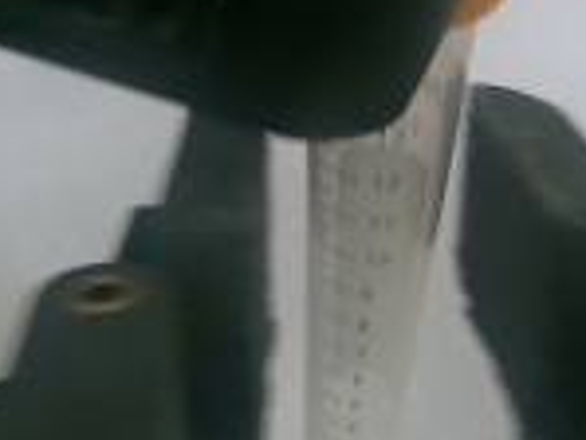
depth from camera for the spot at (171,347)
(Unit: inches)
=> approx. 2.5 in
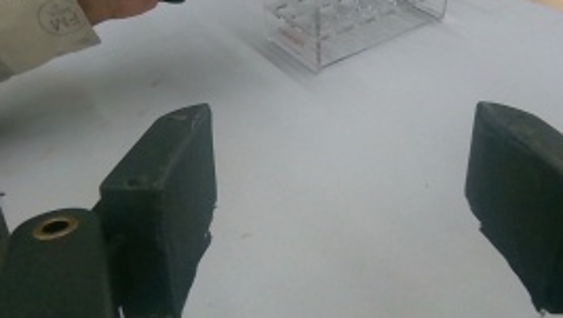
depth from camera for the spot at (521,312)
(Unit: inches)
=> approx. 8.4 in
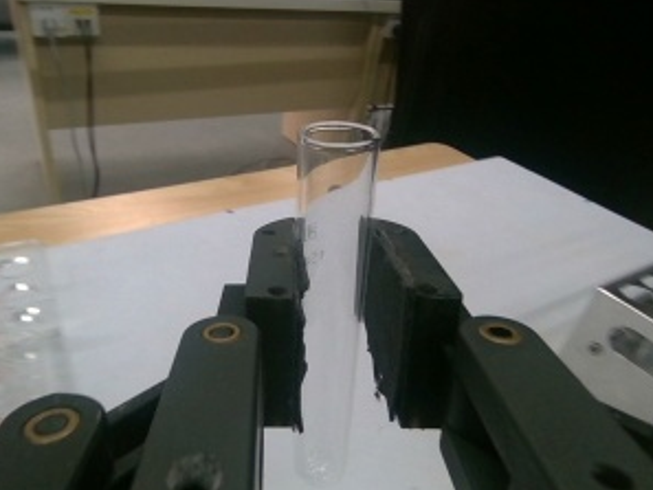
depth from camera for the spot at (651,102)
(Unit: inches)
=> approx. 37.6 in
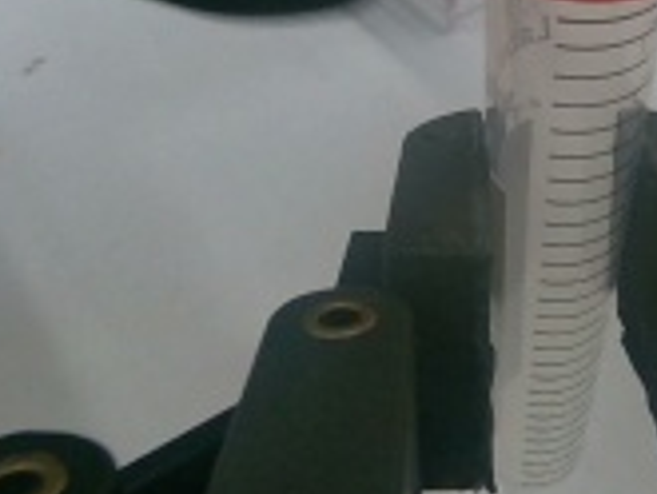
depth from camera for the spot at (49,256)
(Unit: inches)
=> approx. 9.6 in
